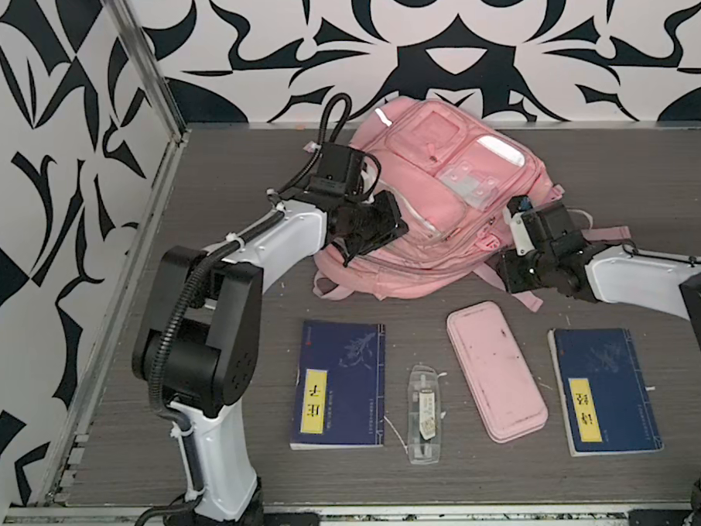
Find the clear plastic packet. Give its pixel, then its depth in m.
(423, 379), 0.886 m
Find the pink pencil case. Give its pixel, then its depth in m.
(511, 407), 0.844 m
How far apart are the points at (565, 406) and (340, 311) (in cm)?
38.2
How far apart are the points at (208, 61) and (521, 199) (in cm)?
68.4
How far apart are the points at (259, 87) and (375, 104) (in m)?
0.24
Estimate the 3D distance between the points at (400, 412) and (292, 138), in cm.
63.2
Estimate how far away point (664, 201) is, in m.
1.12
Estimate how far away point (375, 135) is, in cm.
114.7
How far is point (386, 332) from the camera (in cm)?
94.5
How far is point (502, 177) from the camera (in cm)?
109.6
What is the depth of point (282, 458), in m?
0.83
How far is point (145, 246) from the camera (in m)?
1.09
